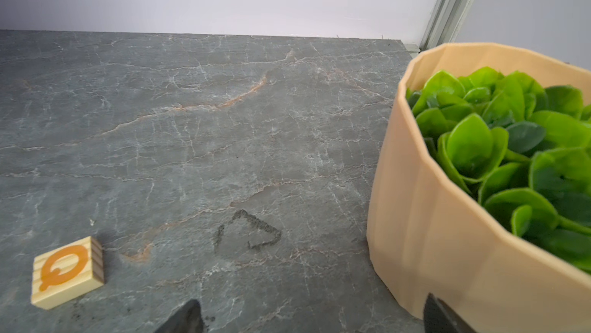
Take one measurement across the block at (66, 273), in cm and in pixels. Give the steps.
Actual span ≈ 3.2 cm
Edge pixels: (56, 248), (75, 297)
Span in the image = √((75 − 56)² + (297 − 248)²) = 53 px
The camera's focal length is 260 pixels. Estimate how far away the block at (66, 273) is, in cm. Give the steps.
Distance from the camera = focal length × actual span / span in the image = 260 × 3.2 / 53 = 15.7 cm
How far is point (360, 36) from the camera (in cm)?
42.4
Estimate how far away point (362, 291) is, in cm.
18.0
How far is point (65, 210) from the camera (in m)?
0.196
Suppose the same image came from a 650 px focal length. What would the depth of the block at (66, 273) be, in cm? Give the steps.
Distance from the camera = focal length × actual span / span in the image = 650 × 3.2 / 53 = 39.2 cm
